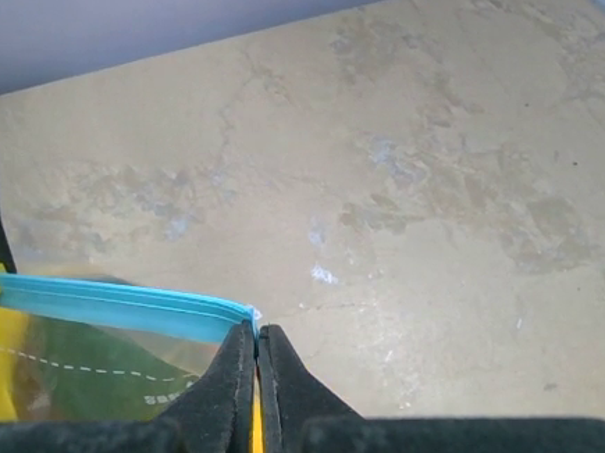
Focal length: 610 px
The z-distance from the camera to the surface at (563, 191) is 22 inches.
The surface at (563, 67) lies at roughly 26 inches from the camera.
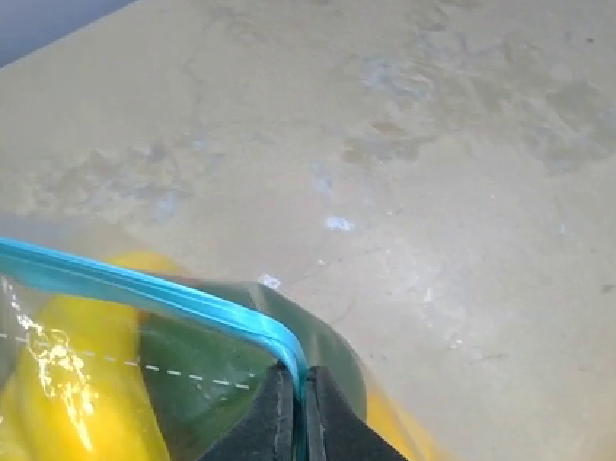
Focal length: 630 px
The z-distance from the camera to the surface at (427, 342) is 16 inches.
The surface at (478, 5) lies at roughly 23 inches from the camera.
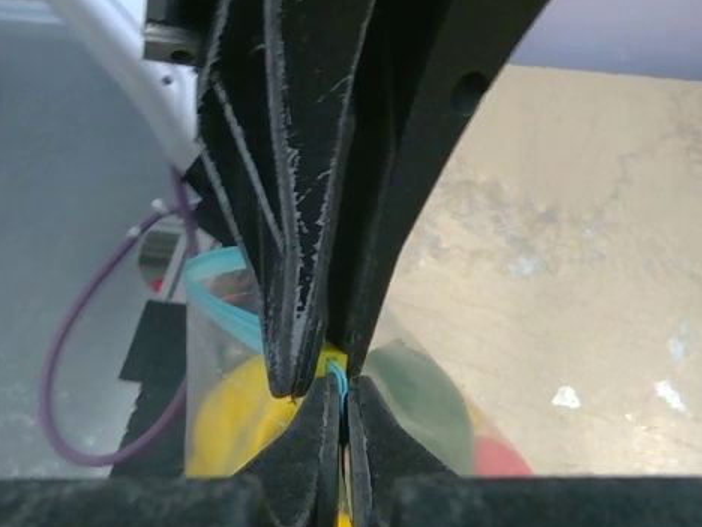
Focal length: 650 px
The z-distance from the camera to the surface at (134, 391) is 18 inches.
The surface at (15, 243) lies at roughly 21 inches from the camera.
